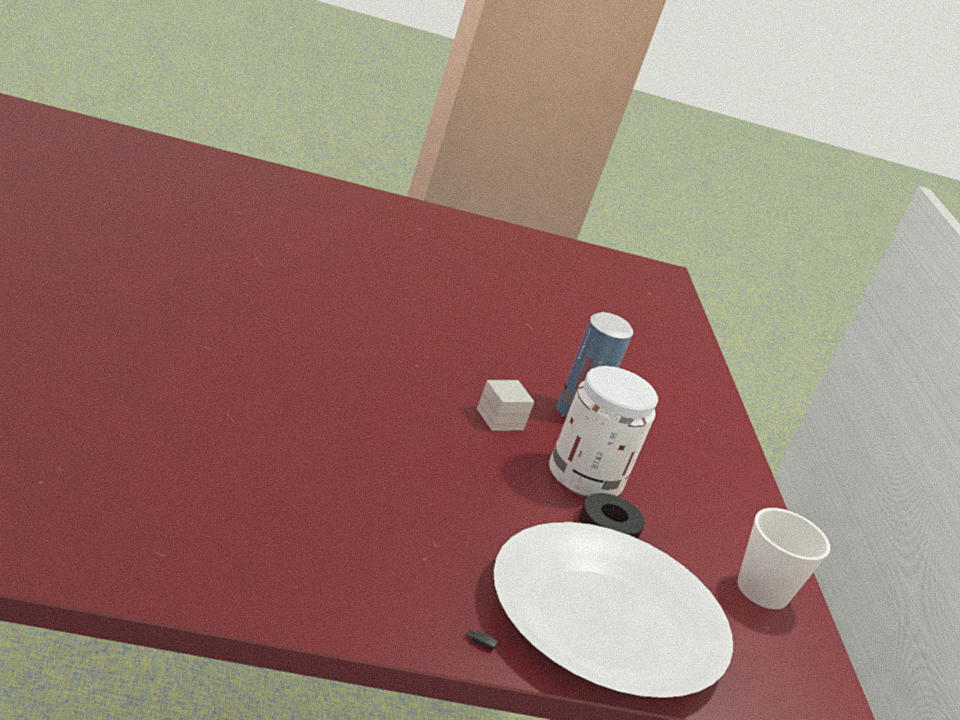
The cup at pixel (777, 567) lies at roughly 4.6 ft from the camera.
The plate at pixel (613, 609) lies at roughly 4.5 ft from the camera.
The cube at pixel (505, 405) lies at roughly 5.1 ft from the camera.
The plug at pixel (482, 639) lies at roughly 4.1 ft from the camera.
